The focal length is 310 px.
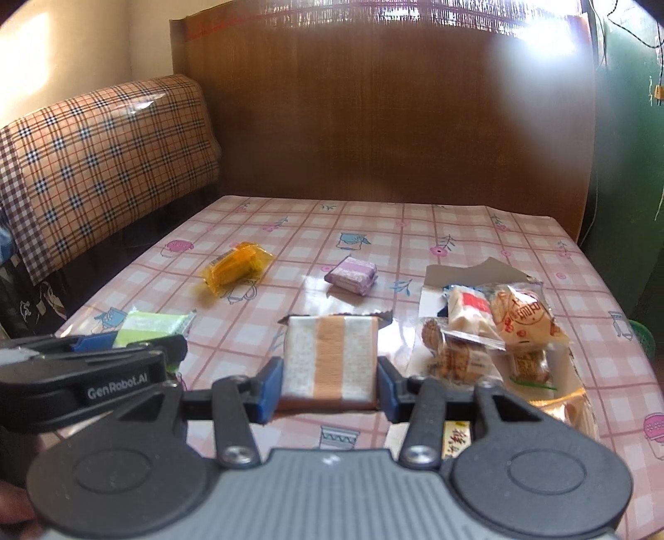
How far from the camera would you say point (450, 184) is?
1.024 m

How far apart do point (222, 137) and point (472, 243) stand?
113.0 centimetres

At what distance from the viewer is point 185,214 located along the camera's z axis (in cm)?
114.6

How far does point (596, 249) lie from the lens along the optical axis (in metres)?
0.820

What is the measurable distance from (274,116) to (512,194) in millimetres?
959

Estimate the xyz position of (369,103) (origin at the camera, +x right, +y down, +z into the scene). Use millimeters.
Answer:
(129, -667, 957)

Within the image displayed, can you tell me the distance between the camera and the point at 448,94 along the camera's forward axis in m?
0.862

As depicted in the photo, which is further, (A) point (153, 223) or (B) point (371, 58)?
(A) point (153, 223)

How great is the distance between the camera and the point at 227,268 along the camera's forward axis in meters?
0.413

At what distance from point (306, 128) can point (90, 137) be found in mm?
778

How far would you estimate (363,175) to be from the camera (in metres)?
1.097

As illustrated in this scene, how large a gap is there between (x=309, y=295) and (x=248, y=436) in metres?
0.344

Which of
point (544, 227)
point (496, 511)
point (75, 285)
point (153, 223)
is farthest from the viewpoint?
point (153, 223)

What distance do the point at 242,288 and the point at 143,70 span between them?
57.65 inches

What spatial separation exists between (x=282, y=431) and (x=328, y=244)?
0.337 metres

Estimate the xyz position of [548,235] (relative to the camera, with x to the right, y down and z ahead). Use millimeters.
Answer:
(446, -113, 522)

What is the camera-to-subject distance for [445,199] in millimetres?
1055

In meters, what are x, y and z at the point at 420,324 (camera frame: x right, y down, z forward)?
(0.102, 0.040, 0.353)

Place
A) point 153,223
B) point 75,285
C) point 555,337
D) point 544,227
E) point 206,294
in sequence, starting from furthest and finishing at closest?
point 153,223 > point 75,285 > point 544,227 > point 206,294 > point 555,337

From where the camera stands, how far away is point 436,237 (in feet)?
1.717

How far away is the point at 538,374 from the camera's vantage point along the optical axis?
9.85 inches

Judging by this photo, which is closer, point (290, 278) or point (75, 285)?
point (290, 278)

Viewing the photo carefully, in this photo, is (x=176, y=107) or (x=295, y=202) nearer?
(x=295, y=202)
